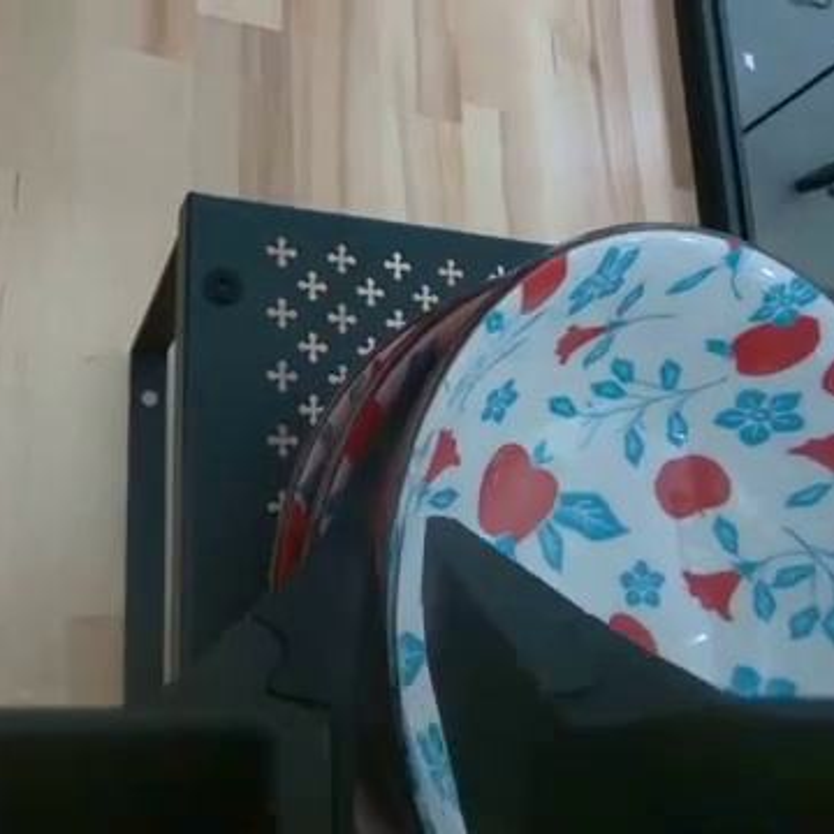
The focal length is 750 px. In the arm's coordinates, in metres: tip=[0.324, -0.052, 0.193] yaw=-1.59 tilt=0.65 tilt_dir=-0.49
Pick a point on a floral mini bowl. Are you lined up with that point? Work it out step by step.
Floral mini bowl: pixel (672, 443)
Where the gripper would land if lowered vertically: (183, 569)
Error right in the picture ≈ 0.067 m
Error up in the picture ≈ 0.023 m
Picture right, in the arm's axes = (cos(yaw), sin(yaw)) = (cos(-1.59), sin(-1.59)) = (-0.019, -1.000)
Picture up, in the arm's axes = (-sin(yaw), cos(yaw)) = (1.000, -0.019)
Move = error right × picture right + error up × picture up = 0.067 × (-0.019, -1.000) + 0.023 × (1.000, -0.019) = (0.022, -0.067) m
Goal = tip + move = (0.324, -0.052) + (0.022, -0.067) = (0.346, -0.119) m
Distance to move = √(0.022² + (-0.067)²) = 0.071 m
Lined up (within 0.02 m)? 0.071 ≥ 0.02, so no
